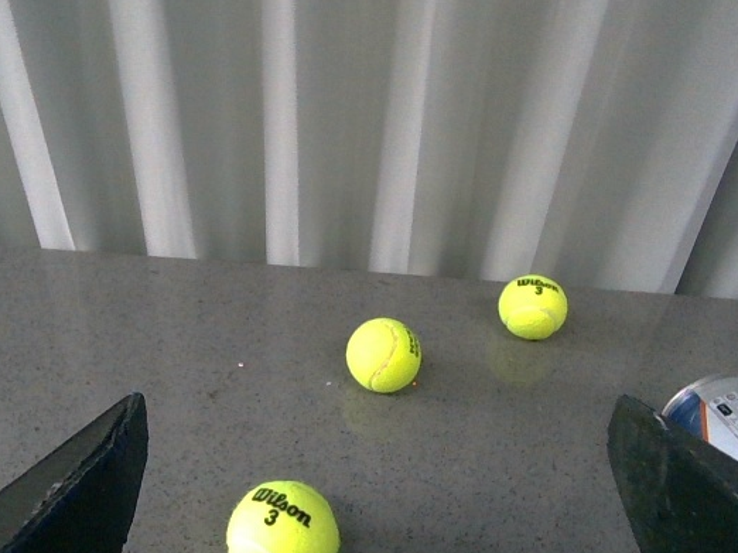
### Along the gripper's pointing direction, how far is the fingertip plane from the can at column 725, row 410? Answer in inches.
7.4 in

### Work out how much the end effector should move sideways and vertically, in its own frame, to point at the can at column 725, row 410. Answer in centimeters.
right by 24.3 cm, then down by 16.4 cm

